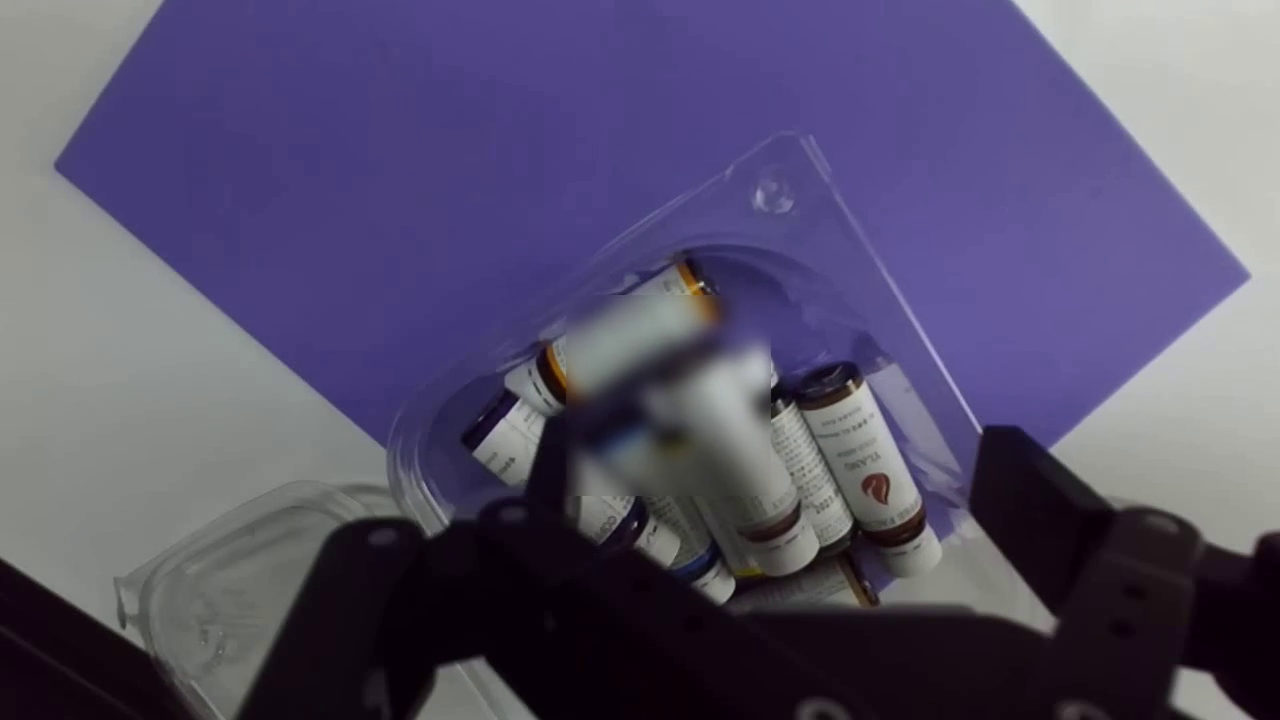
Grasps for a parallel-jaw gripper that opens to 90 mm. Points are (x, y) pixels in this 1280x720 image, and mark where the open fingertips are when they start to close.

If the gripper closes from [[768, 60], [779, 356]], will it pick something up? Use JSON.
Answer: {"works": true}

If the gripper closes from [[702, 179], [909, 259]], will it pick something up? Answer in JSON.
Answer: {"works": false, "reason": "finger_hits_object"}

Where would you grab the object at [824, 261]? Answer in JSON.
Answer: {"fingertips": [[790, 314], [869, 176]]}

